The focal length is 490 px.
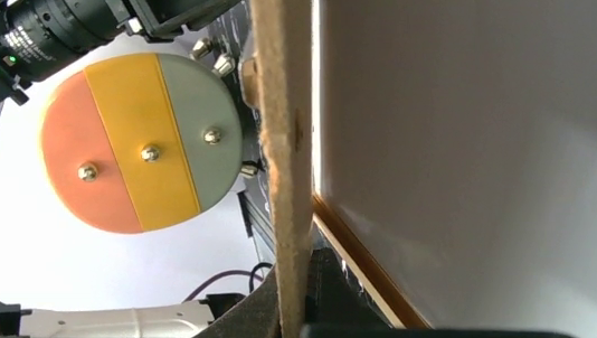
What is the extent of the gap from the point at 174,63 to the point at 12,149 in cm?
30.9

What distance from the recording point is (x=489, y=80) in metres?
0.222

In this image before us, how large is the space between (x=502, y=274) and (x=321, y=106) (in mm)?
219

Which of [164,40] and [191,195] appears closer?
[164,40]

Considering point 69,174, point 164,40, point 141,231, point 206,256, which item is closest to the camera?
point 164,40

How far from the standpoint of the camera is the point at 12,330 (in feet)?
1.594

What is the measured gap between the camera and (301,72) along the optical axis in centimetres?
8.1

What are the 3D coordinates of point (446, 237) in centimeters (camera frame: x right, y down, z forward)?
(9.2, 4.2, 29.2)

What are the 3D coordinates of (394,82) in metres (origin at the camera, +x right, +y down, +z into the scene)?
(0.060, -0.053, 0.300)

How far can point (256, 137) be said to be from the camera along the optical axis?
2.218ft

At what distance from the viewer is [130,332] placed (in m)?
0.518

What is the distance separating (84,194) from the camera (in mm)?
600

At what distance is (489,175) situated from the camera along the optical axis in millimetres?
239

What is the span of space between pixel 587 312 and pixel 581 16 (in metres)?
0.124

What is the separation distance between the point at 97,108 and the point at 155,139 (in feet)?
0.237

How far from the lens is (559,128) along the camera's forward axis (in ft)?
0.623

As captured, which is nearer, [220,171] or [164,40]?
[164,40]

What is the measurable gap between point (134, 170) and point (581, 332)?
52.4cm

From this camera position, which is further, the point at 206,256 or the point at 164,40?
the point at 206,256

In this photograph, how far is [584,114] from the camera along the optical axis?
0.178 meters

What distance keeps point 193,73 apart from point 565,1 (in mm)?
480

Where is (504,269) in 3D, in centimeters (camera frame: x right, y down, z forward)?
(10.9, 5.3, 24.7)

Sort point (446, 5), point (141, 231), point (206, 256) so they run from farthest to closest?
point (206, 256) > point (141, 231) > point (446, 5)
